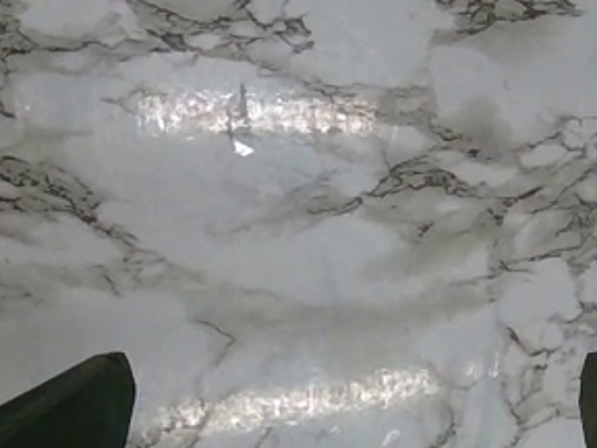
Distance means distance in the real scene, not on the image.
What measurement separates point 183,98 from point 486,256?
133 mm

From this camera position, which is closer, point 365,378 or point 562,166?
point 365,378

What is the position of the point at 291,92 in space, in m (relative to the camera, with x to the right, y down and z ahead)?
(-0.002, -0.044, 0.279)

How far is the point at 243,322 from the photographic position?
278 mm

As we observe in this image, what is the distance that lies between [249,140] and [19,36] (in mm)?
75

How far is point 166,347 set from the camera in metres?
0.27

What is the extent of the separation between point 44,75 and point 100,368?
0.13 m

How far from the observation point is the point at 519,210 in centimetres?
32.2

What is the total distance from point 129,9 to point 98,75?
0.88 inches

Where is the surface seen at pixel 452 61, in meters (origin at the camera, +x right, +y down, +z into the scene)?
(0.058, -0.061, 0.304)

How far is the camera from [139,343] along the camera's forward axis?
26.4 centimetres

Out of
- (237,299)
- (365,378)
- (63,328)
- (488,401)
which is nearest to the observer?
(63,328)

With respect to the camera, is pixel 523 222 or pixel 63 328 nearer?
pixel 63 328

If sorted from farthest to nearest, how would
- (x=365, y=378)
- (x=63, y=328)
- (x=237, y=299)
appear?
(x=365, y=378) → (x=237, y=299) → (x=63, y=328)

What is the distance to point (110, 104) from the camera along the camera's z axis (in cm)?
25.5

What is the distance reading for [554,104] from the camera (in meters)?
0.33

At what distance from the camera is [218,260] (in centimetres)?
27.3

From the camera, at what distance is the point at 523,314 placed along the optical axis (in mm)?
327

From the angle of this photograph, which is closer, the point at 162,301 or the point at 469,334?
the point at 162,301

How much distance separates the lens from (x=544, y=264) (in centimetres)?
32.9

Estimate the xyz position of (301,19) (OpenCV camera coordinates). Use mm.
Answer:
(2, -68, 278)

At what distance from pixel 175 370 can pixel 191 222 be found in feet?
0.16
